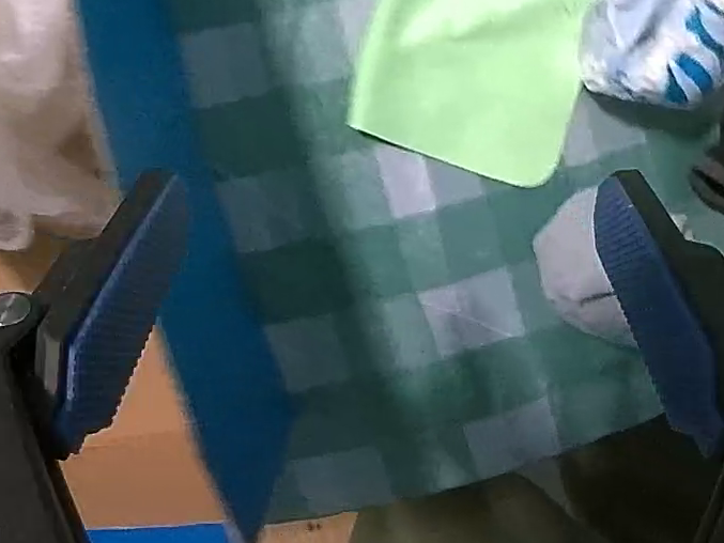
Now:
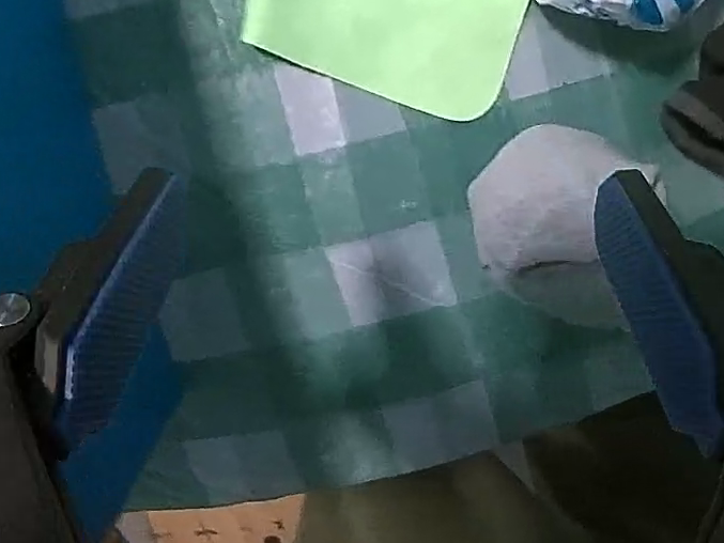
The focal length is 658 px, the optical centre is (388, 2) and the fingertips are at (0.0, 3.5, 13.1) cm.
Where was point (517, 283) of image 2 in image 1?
[578, 314]
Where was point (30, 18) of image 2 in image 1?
[160, 107]
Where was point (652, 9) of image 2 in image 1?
[680, 94]
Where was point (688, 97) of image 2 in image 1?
[710, 161]
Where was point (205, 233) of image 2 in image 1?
[314, 284]
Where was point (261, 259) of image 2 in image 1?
[363, 304]
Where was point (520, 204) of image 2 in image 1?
[577, 251]
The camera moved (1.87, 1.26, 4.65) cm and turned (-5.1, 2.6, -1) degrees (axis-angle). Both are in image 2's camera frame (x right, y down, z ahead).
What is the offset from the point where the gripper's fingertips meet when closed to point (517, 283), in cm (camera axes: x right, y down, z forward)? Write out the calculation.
Same point in image 1: (578, 314)
Lens distortion: too large to triangulate
Depth: about 16.0 cm
Right of the camera: about 3.4 cm
Down from the camera: about 7.4 cm
From the fingertips = (right, down, depth) - fingertips = (3.4, 7.4, 16.0) - (0.0, 3.5, 13.1) = (3.4, 3.9, 2.9) cm
Between the fingers? no
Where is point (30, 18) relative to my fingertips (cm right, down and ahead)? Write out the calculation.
Same point in image 1: (160, 107)
Lens distortion: too large to triangulate
Depth: about 16.9 cm
Right of the camera: about -10.3 cm
Down from the camera: about 0.5 cm
From the fingertips = (right, down, depth) - fingertips = (-10.3, 0.5, 16.9) - (0.0, 3.5, 13.1) = (-10.3, -3.0, 3.8) cm
Between the fingers? no
